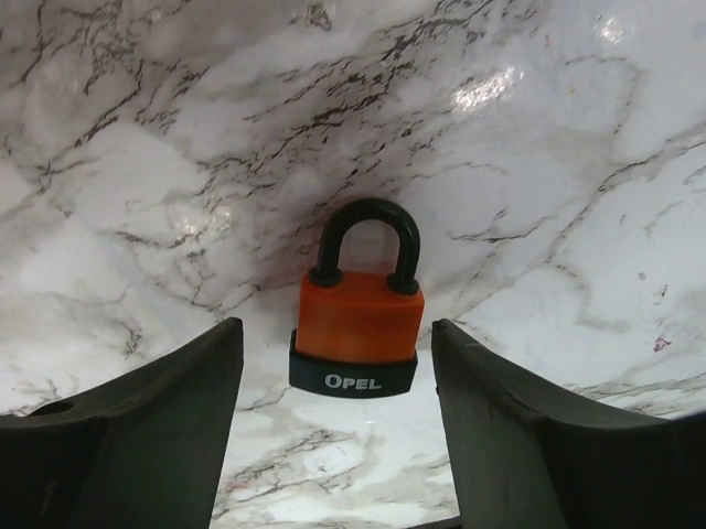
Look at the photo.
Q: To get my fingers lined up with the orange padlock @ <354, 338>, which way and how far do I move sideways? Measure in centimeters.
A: 0.6 cm to the right
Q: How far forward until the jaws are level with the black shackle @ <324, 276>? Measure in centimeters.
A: 1.0 cm
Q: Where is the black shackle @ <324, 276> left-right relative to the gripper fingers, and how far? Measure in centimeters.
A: 0.4 cm to the left
